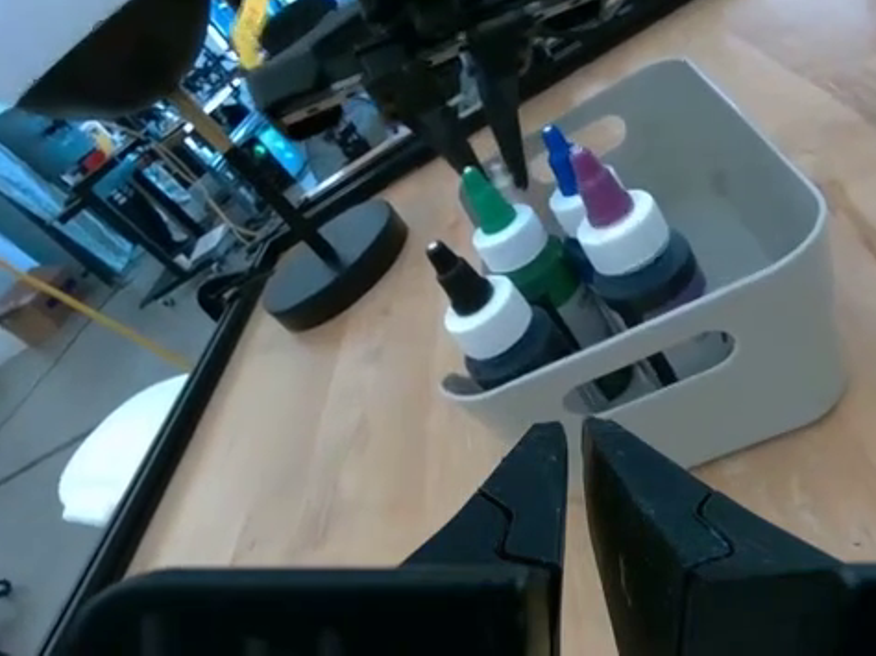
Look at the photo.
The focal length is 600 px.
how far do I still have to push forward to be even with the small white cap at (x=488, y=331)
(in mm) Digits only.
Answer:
93
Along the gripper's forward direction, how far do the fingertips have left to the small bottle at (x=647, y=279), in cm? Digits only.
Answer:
10.1
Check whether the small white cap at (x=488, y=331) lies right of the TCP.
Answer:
no
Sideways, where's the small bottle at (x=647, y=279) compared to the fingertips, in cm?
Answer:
right 3.6
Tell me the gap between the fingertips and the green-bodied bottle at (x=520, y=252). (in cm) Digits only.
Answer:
13.7
